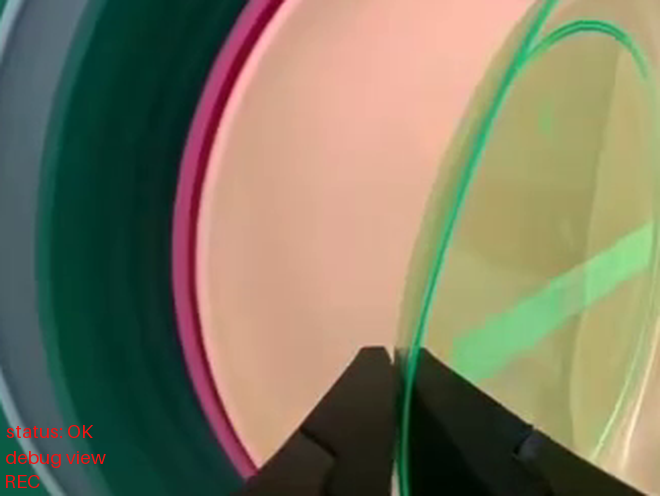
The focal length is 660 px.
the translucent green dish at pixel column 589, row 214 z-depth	170 millimeters
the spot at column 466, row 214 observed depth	159 millimeters
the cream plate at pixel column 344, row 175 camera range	159 millimeters
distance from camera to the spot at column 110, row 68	146 millimeters
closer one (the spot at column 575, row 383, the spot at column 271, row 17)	the spot at column 271, row 17
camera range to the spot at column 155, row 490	160 millimeters
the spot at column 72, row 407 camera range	155 millimeters
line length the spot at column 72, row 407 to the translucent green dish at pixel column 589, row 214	137 millimeters
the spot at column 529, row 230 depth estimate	164 millimeters
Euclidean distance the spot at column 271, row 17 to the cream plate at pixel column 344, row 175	39 millimeters
